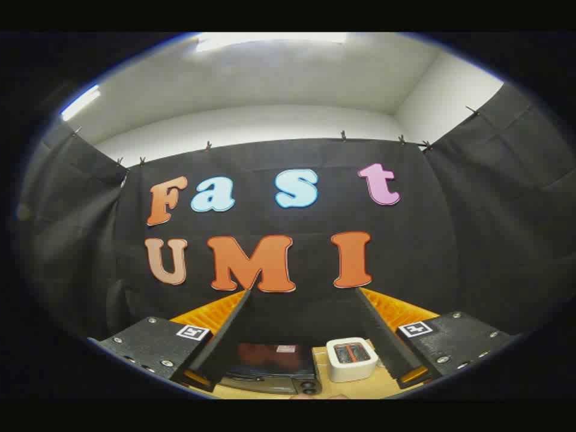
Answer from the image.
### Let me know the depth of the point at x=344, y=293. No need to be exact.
74 cm

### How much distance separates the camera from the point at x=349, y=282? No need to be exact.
76 cm

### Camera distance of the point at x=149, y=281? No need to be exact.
79 cm

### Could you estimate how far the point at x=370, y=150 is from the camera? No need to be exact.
103 cm

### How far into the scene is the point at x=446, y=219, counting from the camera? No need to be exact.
85 cm

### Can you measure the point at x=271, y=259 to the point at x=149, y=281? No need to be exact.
68 cm

